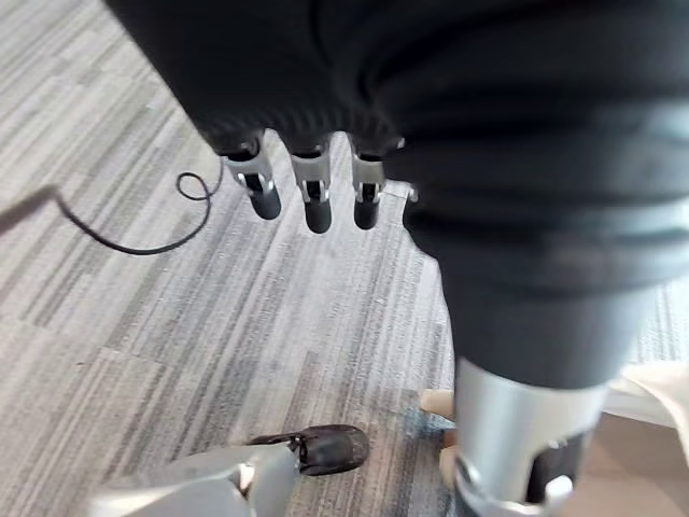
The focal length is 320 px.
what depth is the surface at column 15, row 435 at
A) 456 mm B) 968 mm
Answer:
A)
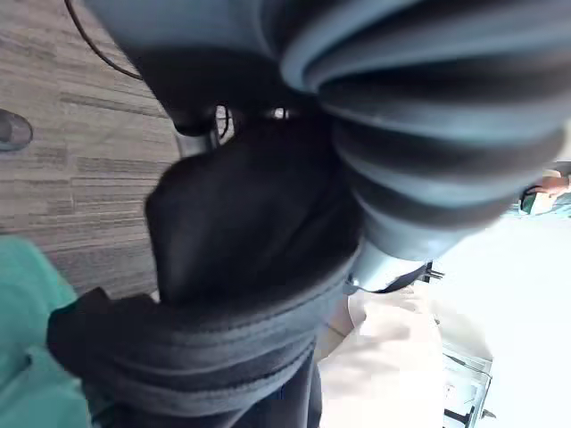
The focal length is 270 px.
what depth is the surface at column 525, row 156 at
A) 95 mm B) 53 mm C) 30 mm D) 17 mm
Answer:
B)
